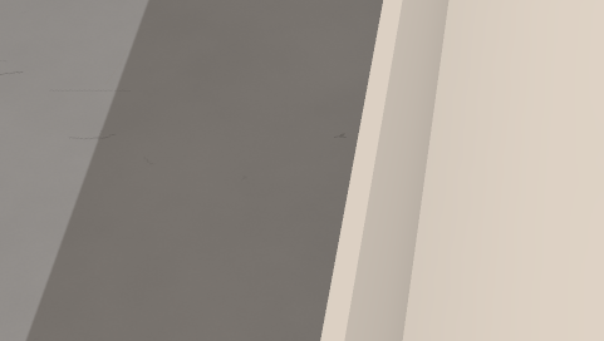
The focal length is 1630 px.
Q1. Estimate the depth separation of the spot at pixel [291, 268] relative to the spot at pixel [386, 84].
A1. That's about 12.7 cm.

Q2. What is the depth value of the spot at pixel [407, 262]?
A2. About 46.4 cm from the camera.

Q3. Not the pixel distance, the real one: how far is the spot at pixel [407, 262] from the spot at pixel [291, 268]?
A3. Around 4.4 cm, point to point.

Q4. What's the distance to the spot at pixel [254, 241] from the camera position?
A4. It's roughly 50.2 cm from the lens.

Q5. How far does the spot at pixel [457, 118] lie from the point of view of this shot?
A5. The spot at pixel [457, 118] sits about 53.7 cm away.

